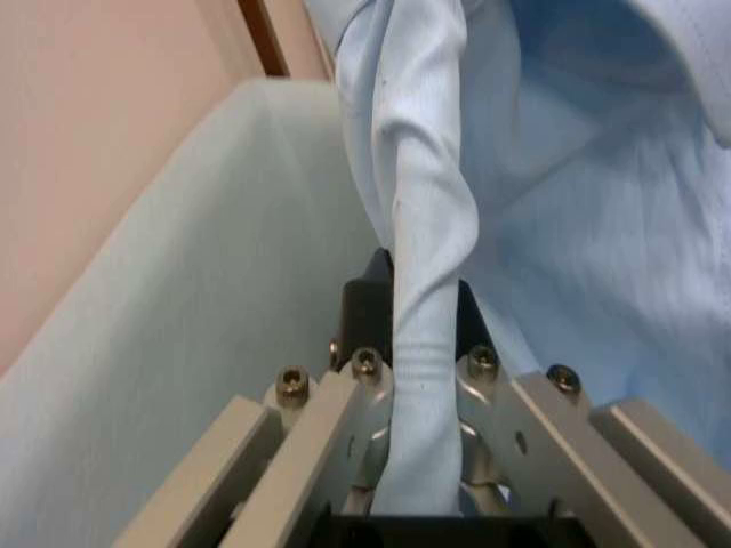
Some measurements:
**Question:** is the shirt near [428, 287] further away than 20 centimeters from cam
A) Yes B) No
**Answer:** B

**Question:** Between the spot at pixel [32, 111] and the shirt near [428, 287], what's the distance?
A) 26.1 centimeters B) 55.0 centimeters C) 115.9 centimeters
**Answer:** B

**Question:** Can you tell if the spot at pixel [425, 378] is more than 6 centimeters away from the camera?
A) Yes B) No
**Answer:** A

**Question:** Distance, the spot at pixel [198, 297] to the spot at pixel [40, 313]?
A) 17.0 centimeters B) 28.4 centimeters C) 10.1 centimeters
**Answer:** A

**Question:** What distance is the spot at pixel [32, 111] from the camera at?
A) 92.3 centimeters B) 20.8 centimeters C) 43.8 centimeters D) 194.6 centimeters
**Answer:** C

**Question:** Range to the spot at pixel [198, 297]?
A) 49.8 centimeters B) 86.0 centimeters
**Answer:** A

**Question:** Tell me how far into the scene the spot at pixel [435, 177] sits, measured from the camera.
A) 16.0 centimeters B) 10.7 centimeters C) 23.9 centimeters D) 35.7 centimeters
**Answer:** B

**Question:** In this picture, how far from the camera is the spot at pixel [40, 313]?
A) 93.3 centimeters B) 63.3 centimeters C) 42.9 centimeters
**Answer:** C

